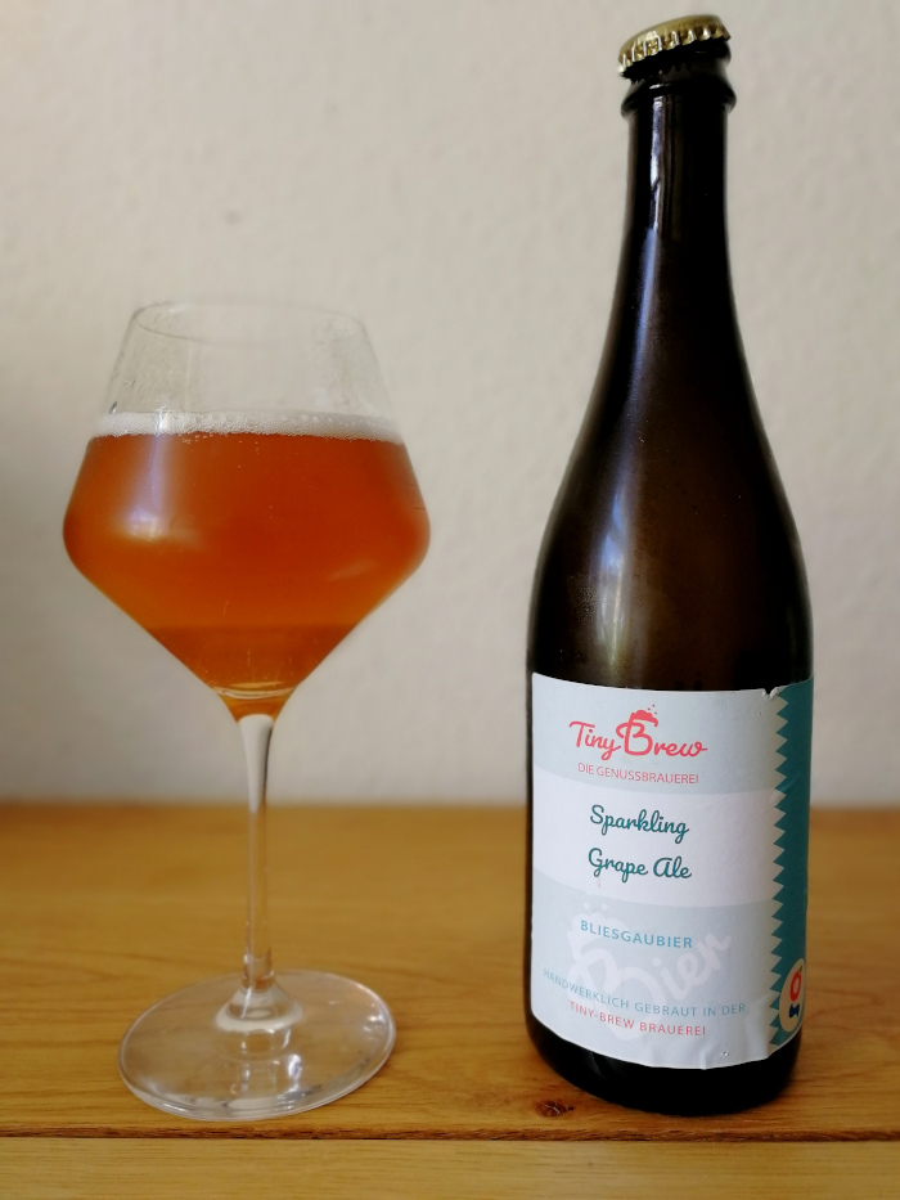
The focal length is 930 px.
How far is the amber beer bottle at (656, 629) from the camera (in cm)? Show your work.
Edge pixels: (670, 20), (670, 1112)
Actual span ≈ 33.0 cm
Apparent span = 1112 − 20 = 1092 px
Distance = focal length × actual span / apparent span = 930 × 33.0 / 1092 = 28.1 cm
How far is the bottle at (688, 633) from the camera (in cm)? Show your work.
Edge pixels: (682, 20), (661, 1112)
Actual span ≈ 33.1 cm
Apparent span = √((682 − 661)² + (1112 − 20)²) = 1092 px
Distance = focal length × actual span / apparent span = 930 × 33.1 / 1092 = 28.2 cm
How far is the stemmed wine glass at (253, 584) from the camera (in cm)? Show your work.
Edge pixels: (247, 301), (247, 1119)
Actual span ≈ 24.6 cm
Apparent span = 1119 − 301 = 818 px
Distance = focal length × actual span / apparent span = 930 × 24.6 / 818 = 28.0 cm
